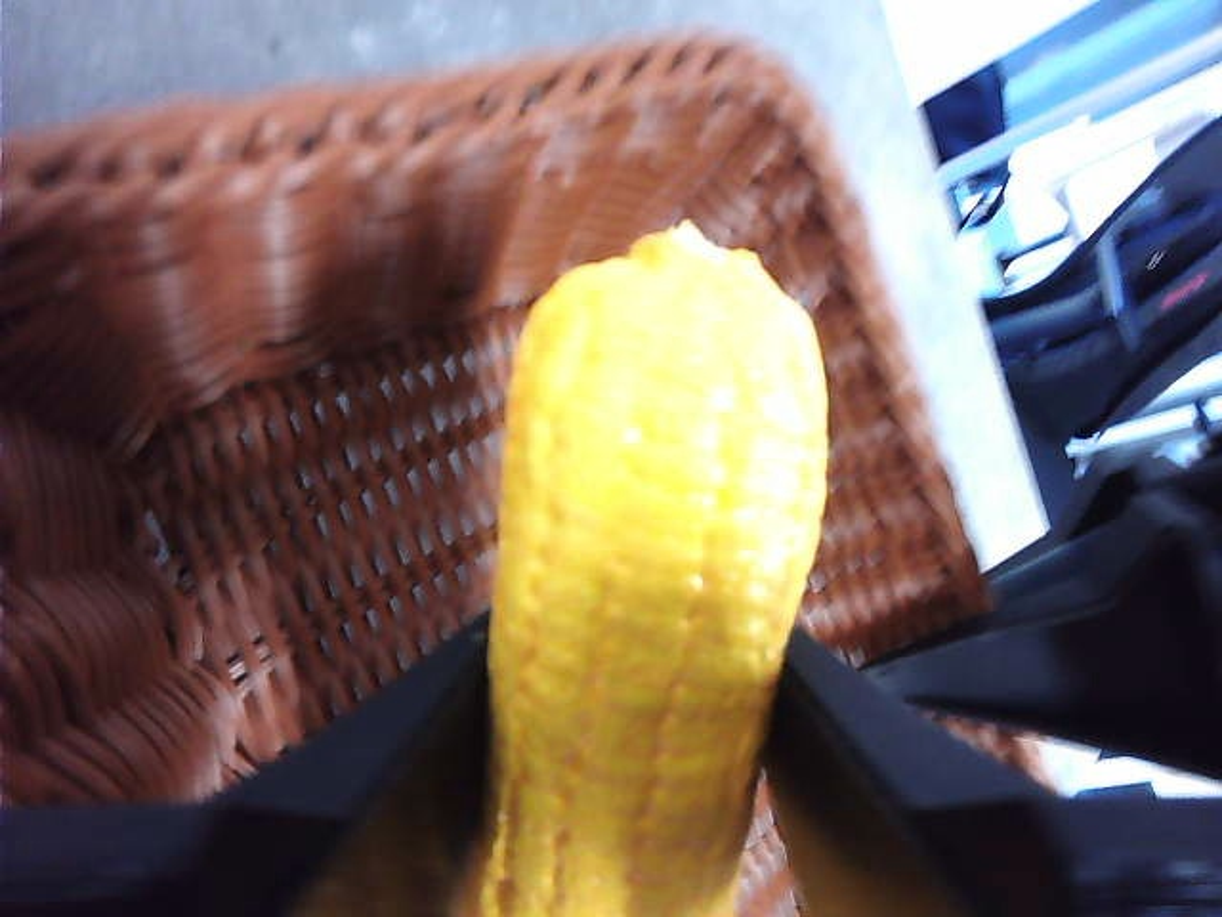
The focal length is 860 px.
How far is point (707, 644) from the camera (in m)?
0.115
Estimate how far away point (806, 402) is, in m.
0.115
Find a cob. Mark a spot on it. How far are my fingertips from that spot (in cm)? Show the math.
Where the fingertips would meet: at (625, 634), depth ≈ 13.3 cm
Cob: at (650, 575), depth ≈ 11.1 cm
Ahead = object depth − fingertip depth = 11.1 − 13.3 = -2.2 cm
Right of the fingertips ≈ 0.3 cm
Down from the fingertips ≈ -1.2 cm
Distance = √(ahead² + right² + down²) = √((-2.2)² + 0.3² + (-1.2)²) = 2.5 cm
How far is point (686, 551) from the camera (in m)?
0.111
